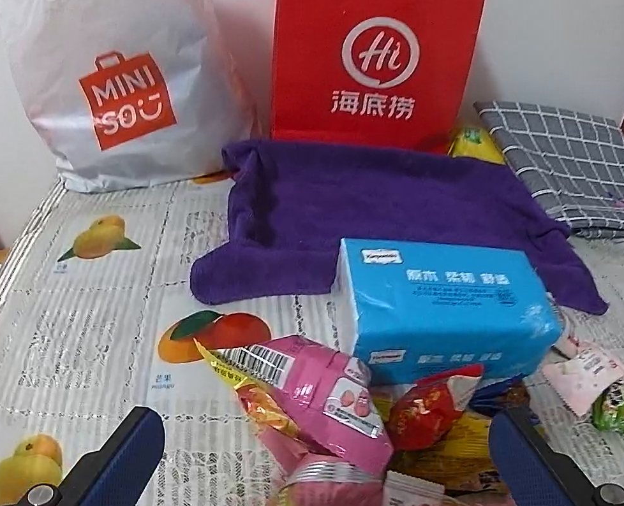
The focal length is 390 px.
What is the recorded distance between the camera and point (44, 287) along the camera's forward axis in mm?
295

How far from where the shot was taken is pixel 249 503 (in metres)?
0.184

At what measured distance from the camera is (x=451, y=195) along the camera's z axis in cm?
45.7

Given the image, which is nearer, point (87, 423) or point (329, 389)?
point (329, 389)

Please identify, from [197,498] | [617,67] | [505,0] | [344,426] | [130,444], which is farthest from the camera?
[617,67]

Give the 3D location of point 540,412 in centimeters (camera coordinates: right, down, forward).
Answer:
(17.0, 11.4, 23.8)

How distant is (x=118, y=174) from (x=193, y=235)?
14.2 centimetres

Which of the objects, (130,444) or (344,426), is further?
(344,426)

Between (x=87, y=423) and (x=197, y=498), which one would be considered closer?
(x=197, y=498)

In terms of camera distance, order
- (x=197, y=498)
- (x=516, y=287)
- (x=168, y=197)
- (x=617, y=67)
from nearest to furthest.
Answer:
(x=197, y=498), (x=516, y=287), (x=168, y=197), (x=617, y=67)

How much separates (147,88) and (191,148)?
85 millimetres

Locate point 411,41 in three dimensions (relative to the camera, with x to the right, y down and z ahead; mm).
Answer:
(105, -234, 374)

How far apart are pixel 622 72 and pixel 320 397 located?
0.801 meters

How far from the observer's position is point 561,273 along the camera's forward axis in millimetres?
315

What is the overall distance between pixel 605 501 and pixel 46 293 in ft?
1.251

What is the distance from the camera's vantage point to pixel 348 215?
399mm

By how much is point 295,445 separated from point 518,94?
634 mm

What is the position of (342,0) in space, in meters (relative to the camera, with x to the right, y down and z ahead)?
(0.028, -0.262, 0.343)

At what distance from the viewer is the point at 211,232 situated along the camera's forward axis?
0.361m

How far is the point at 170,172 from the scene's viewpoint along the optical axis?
424 mm

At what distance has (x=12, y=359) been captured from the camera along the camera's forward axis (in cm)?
23.4

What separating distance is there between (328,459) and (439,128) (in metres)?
0.414

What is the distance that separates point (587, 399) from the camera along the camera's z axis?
0.230m
